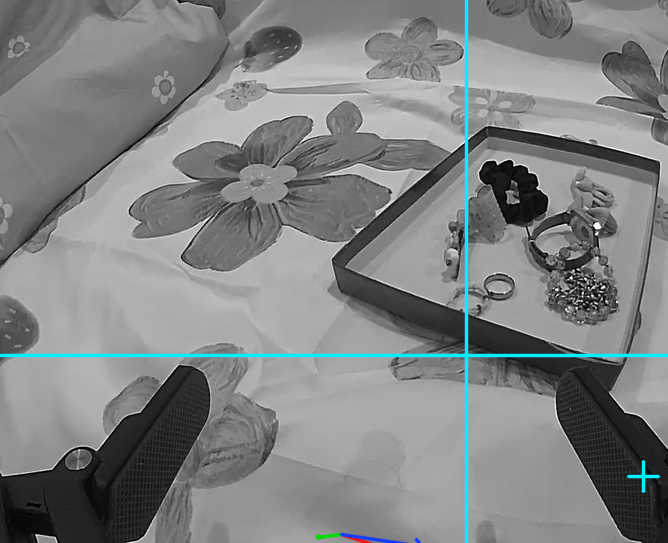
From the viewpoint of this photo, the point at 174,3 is 24.4 in away.
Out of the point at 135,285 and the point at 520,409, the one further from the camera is the point at 135,285.
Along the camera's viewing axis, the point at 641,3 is 16.4 in out.
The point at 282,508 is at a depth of 6.4 in.
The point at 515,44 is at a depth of 20.2 in.
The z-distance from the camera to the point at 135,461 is 2.9 in.
